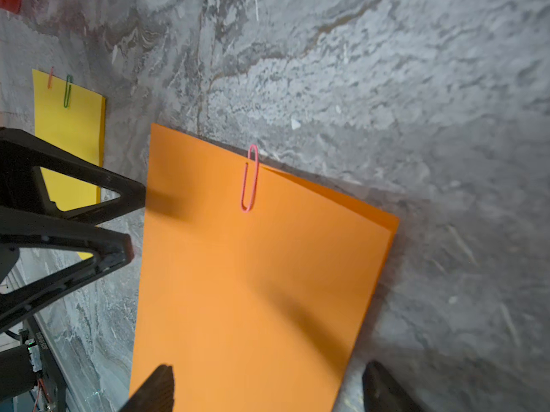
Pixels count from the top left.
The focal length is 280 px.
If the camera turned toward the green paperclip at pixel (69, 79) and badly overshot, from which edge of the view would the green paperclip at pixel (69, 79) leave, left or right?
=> right
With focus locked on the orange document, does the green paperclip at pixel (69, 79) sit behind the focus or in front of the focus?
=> behind the focus
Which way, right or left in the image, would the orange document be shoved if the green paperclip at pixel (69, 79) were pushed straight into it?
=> right
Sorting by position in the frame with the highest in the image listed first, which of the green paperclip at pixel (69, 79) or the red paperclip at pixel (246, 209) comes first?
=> the green paperclip
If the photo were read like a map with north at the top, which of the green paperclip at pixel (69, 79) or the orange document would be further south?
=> the orange document
